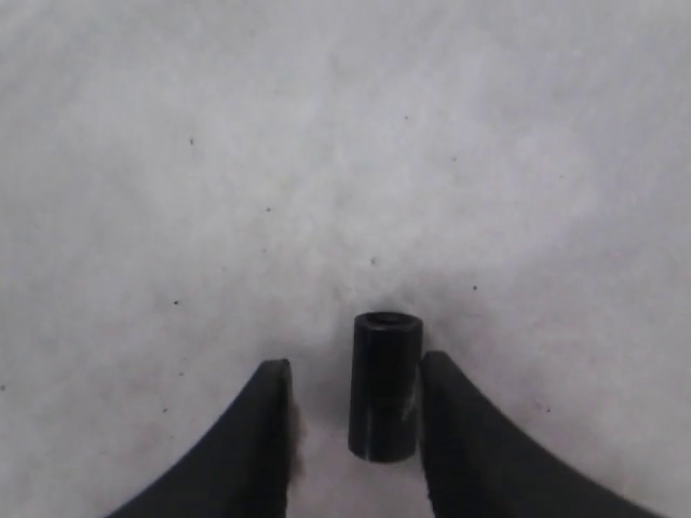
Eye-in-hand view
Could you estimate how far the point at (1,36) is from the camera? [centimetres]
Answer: 13.2 centimeters
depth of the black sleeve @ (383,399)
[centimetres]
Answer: 11.4 centimeters
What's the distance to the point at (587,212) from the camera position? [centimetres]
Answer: 12.7 centimeters
